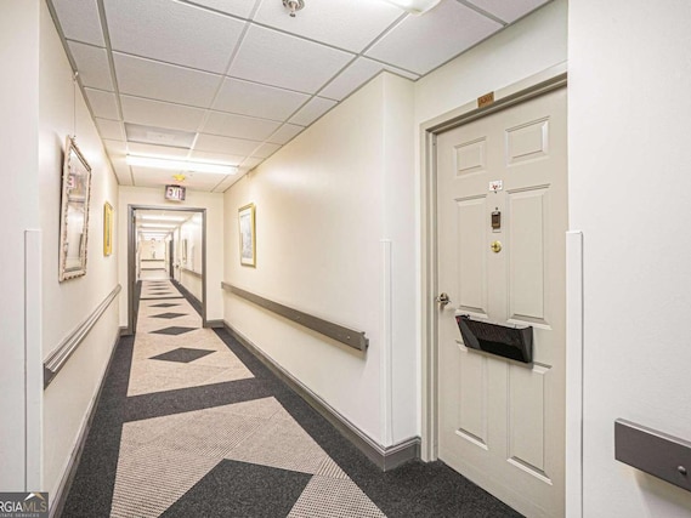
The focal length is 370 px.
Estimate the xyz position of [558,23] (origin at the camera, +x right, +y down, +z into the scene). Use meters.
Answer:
(1.01, -1.12, 1.71)

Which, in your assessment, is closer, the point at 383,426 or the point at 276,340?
the point at 383,426

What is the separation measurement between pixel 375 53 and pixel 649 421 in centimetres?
222

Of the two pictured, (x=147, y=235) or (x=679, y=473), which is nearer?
(x=679, y=473)

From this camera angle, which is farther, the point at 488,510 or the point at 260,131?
the point at 260,131

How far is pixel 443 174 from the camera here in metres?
2.43

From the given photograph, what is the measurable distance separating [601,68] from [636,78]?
0.46ft

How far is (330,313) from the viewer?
312 cm

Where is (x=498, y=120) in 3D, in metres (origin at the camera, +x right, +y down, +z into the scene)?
(0.87, -0.79, 2.07)

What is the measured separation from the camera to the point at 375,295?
8.30 ft

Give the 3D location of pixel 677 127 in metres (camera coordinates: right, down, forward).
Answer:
(1.06, -0.42, 1.14)

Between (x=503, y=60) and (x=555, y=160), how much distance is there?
0.65 metres

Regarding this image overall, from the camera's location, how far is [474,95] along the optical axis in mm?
2134

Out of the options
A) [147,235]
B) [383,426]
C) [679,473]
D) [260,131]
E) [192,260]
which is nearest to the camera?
[679,473]

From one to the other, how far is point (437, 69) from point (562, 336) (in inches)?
70.5

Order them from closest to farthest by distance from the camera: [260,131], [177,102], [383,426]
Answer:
1. [383,426]
2. [177,102]
3. [260,131]

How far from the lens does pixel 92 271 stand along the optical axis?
3.36 m

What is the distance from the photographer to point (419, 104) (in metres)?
2.54

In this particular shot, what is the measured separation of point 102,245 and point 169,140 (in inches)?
52.6

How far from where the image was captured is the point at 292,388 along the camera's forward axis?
153 inches

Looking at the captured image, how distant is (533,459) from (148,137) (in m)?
4.30

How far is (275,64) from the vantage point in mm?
2371

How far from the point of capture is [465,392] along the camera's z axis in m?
2.31
